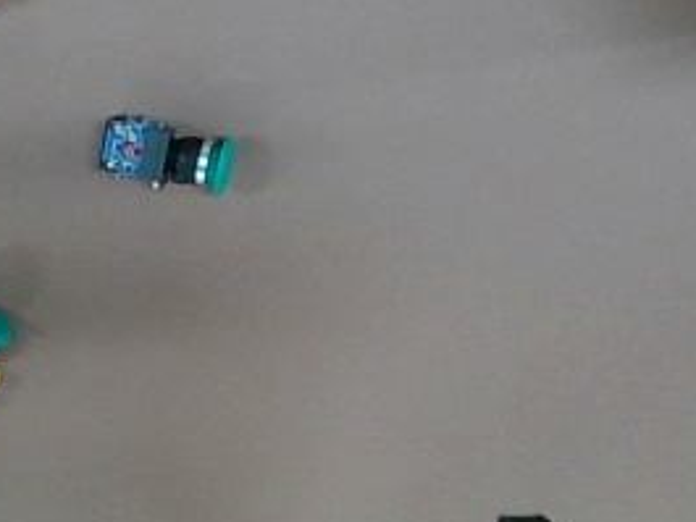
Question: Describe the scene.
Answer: A push-button switch with a green cap and a dark body lies on its side on a plain grey-brown surface. Part of another green object shows at the left edge, and a bit of something black pokes in at the bottom. The rest of the surface is mostly empty.

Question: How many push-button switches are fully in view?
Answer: One push-button switch is fully in view.

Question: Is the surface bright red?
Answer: No, the surface is a plain grey-brown.

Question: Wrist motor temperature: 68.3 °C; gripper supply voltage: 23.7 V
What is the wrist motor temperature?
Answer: The wrist motor temperature is 68.3 °C.

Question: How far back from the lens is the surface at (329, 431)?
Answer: 697 mm.

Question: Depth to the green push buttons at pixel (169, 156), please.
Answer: 614 mm.

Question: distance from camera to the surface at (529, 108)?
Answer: 639 mm.

